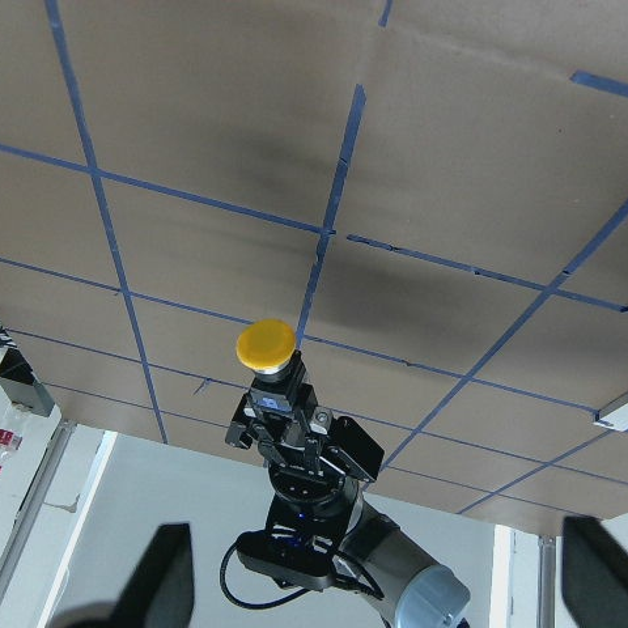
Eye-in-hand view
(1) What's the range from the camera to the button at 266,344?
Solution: 41 cm
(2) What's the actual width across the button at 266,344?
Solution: 4 cm
